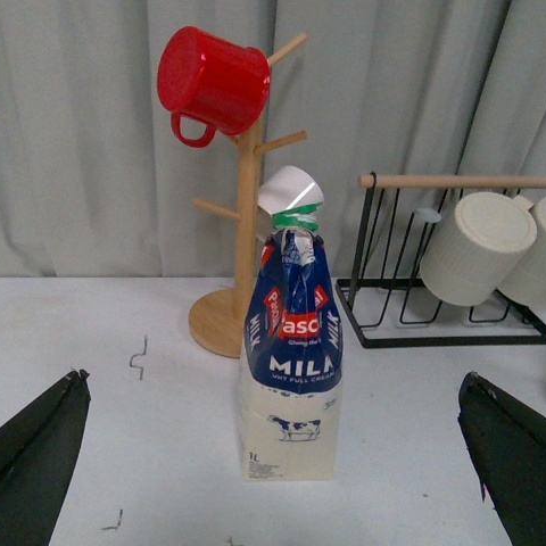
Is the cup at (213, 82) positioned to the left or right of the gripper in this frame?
left

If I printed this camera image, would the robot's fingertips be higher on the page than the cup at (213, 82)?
no

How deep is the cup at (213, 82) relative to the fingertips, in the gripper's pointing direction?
296 millimetres

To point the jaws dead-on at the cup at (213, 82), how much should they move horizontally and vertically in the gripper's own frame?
left: 17 millimetres, then up: 28 millimetres

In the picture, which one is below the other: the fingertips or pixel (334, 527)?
pixel (334, 527)

